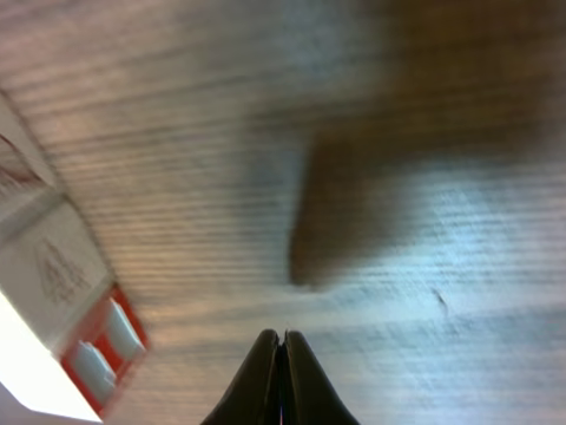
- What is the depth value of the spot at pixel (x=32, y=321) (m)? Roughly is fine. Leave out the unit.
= 0.10
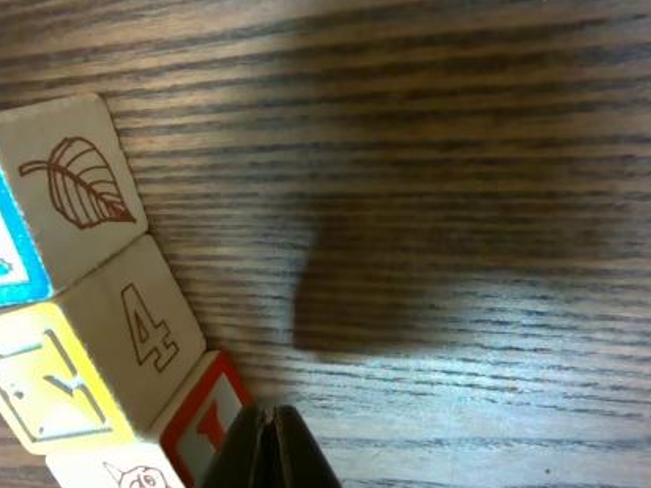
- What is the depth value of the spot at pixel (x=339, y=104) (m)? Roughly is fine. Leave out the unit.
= 0.09
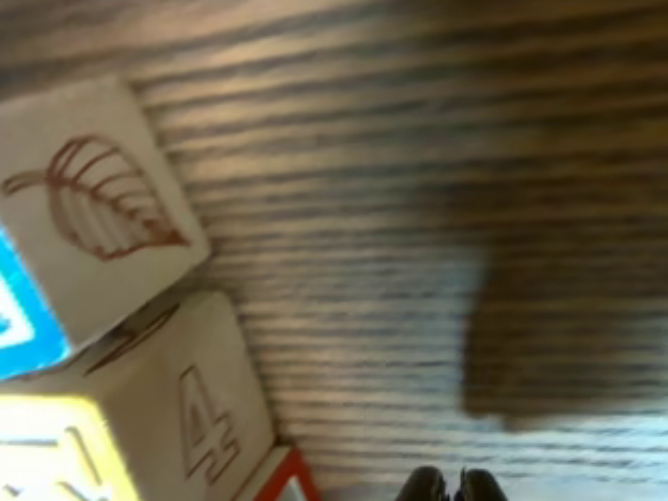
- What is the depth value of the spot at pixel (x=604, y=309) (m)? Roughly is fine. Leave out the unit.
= 0.09
